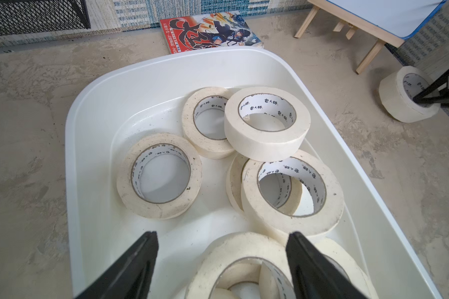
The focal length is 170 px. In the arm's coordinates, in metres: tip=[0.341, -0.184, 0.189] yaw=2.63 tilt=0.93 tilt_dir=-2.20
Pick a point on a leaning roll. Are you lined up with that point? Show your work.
Leaning roll: pixel (241, 248)
Where the gripper would land if lowered vertically: (208, 234)
Gap right in the image ≈ 0.024 m
Gap up in the image ≈ -0.010 m
Image right, in the arm's axes = (cos(yaw), sin(yaw)) = (cos(2.63), sin(2.63)) = (-0.872, 0.490)
Image up, in the arm's axes = (-sin(yaw), cos(yaw)) = (-0.490, -0.872)
Move = gap right · image right + gap up · image up = 0.024 · (-0.872, 0.490) + (-0.010) · (-0.490, -0.872) = (-0.016, 0.020) m
New position = tip + move = (0.341, -0.184) + (-0.016, 0.020) = (0.325, -0.164) m
Distance to move = √((-0.016)² + 0.020²) = 0.026 m
Lined up (within 0.02 m)? 0.026 ≥ 0.02, so no
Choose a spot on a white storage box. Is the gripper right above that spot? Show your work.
White storage box: pixel (70, 155)
Where the gripper would land if lowered vertically: (208, 234)
Gap right in the image ≈ -0.149 m
Gap up in the image ≈ 0.070 m
Image right, in the arm's axes = (cos(yaw), sin(yaw)) = (cos(2.63), sin(2.63)) = (-0.872, 0.490)
Image up, in the arm's axes = (-sin(yaw), cos(yaw)) = (-0.490, -0.872)
Move = gap right · image right + gap up · image up = -0.149 · (-0.872, 0.490) + 0.070 · (-0.490, -0.872) = (0.096, -0.134) m
New position = tip + move = (0.341, -0.184) + (0.096, -0.134) = (0.437, -0.318) m
Distance to move = √(0.096² + (-0.134)²) = 0.165 m
Lined up (within 0.02 m)? 0.165 ≥ 0.02, so no
